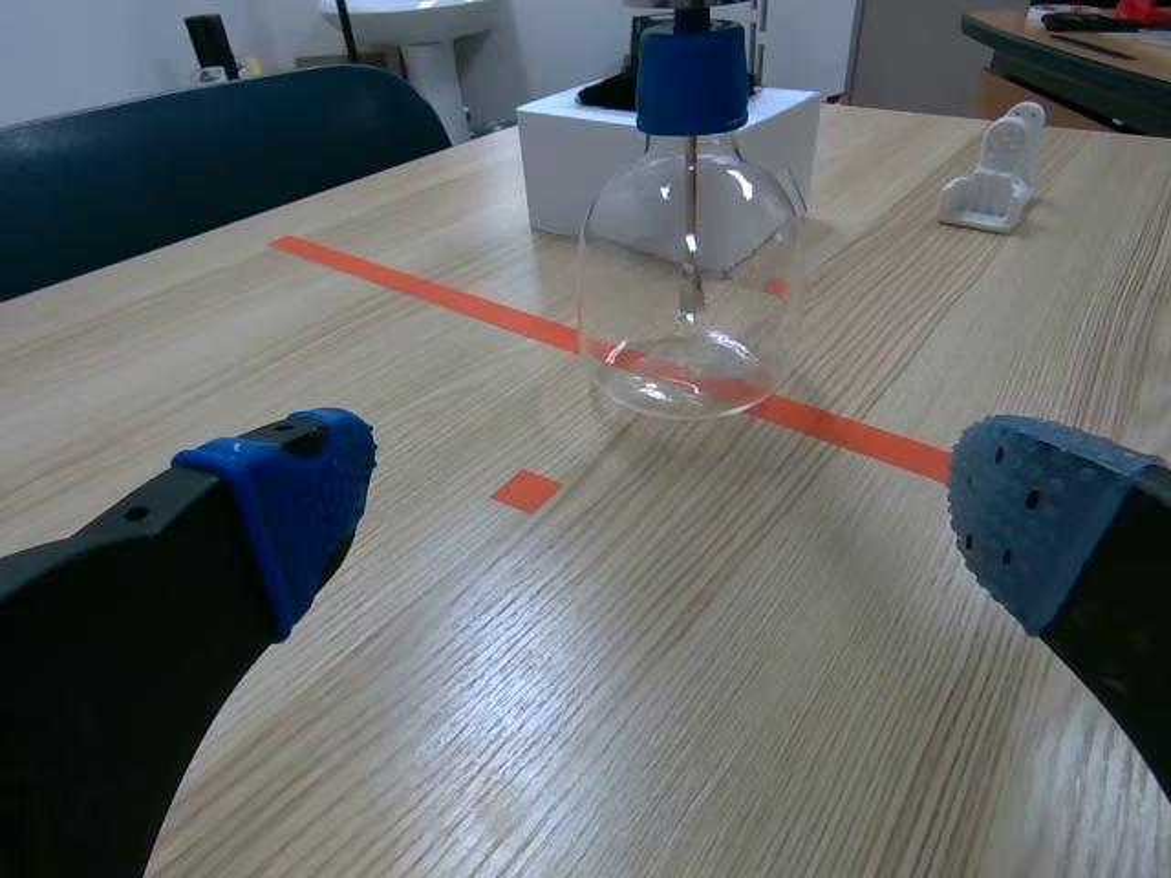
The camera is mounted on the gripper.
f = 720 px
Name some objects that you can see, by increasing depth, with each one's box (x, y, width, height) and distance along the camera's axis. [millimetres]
clear glass bottle: [578, 134, 225, 285]; 266 mm
white box: [518, 86, 302, 150]; 442 mm
white plastic bracket: [939, 102, 106, 132]; 457 mm
dark blue chair: [0, 66, 450, 236]; 511 mm

